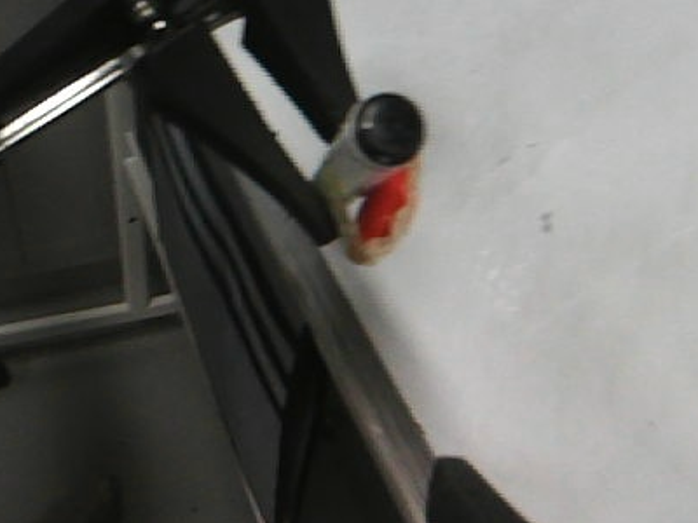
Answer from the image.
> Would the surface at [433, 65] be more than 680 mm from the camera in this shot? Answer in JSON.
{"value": false}
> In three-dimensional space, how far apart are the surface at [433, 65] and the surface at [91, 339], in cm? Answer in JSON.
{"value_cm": 118.9}
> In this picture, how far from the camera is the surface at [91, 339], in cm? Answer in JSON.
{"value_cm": 144.6}
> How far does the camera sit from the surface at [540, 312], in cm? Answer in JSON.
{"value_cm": 30.7}
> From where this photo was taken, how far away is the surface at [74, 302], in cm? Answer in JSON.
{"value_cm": 141.6}
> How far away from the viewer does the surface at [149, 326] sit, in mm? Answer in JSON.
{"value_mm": 1464}
